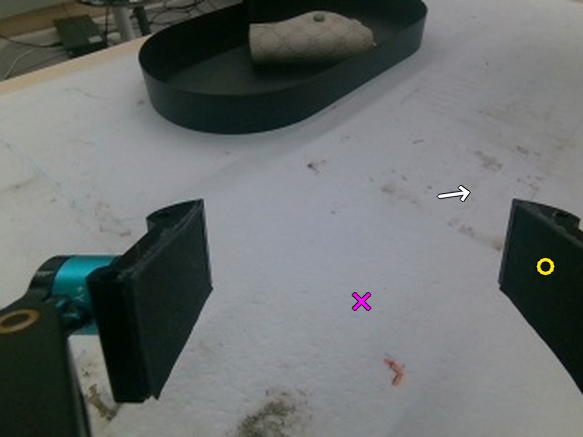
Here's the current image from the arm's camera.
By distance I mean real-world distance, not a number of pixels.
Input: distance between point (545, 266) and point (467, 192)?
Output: ~159 mm
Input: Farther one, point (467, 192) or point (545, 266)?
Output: It's point (467, 192).
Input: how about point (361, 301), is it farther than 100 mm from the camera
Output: yes
